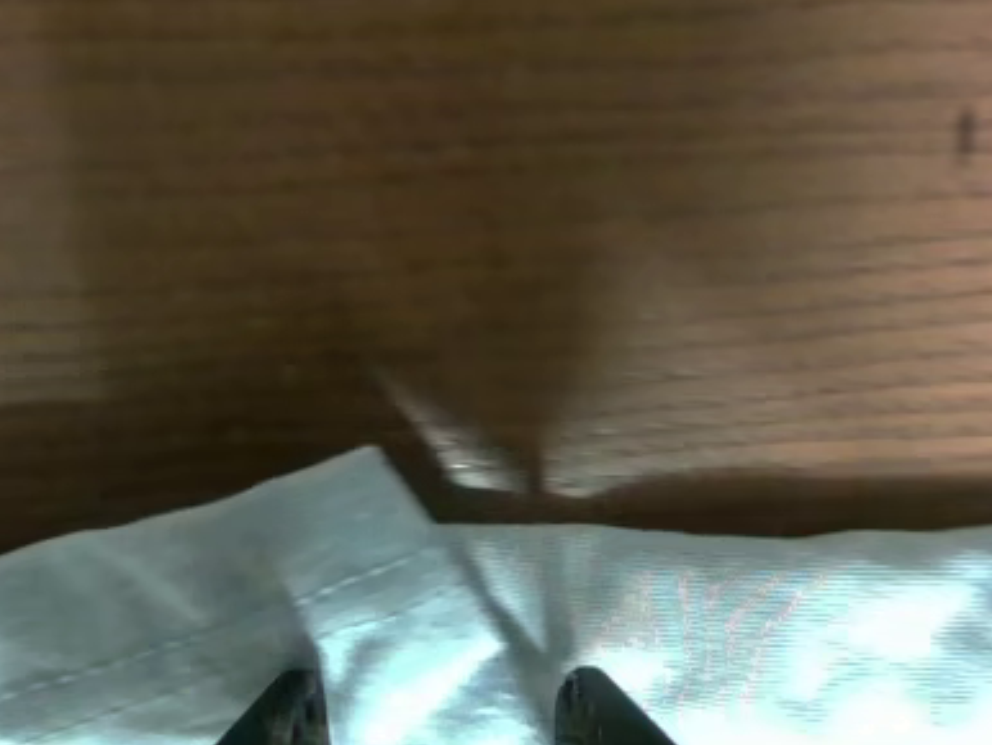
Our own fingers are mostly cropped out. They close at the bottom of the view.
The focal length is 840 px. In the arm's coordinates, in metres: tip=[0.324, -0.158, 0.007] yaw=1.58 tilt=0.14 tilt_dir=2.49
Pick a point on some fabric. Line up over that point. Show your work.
Fabric: pixel (959, 697)
Where the gripper would land: (433, 690)
Gap right in the picture ~ 0.068 m
Gap up in the picture ~ -0.006 m
Picture right, in the arm's axes = (cos(yaw), sin(yaw)) = (cos(1.58), sin(1.58)) = (-0.009, 1.000)
Picture up, in the arm's axes = (-sin(yaw), cos(yaw)) = (-1.000, -0.009)
Move = gap right * picture right + gap up * picture up = 0.068 * (-0.009, 1.000) + (-0.006) * (-1.000, -0.009) = (0.005, 0.068) m
Target = tip + move = (0.324, -0.158) + (0.005, 0.068) = (0.329, -0.090) m
Length of the move = sqrt(0.005**2 + 0.068**2) = 0.068 m
Lined up already (within 0.02 m)? 0.068 >= 0.02, so no
